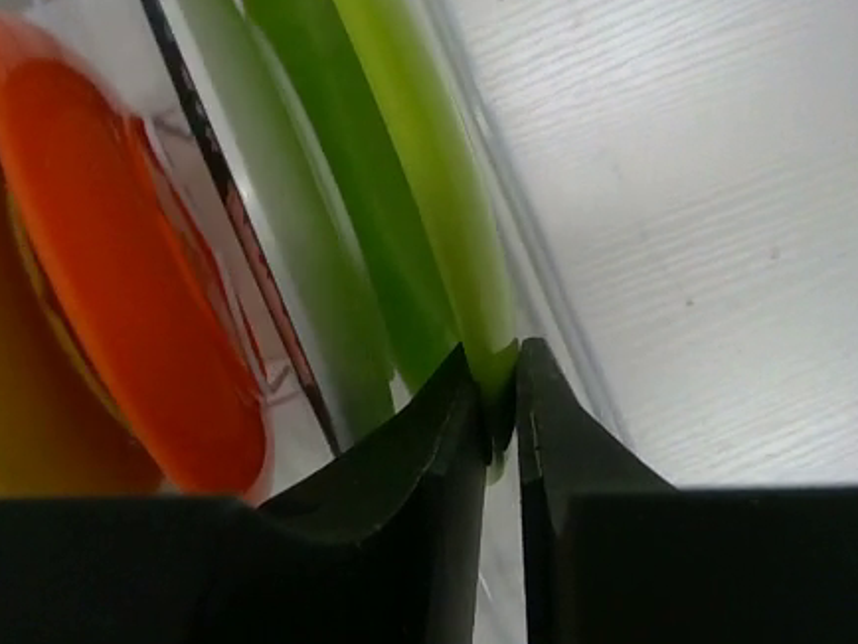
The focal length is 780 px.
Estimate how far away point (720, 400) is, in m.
0.303
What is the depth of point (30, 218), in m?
0.150
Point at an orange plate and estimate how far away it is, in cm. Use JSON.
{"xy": [125, 261], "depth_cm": 16.2}
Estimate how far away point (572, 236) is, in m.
0.294
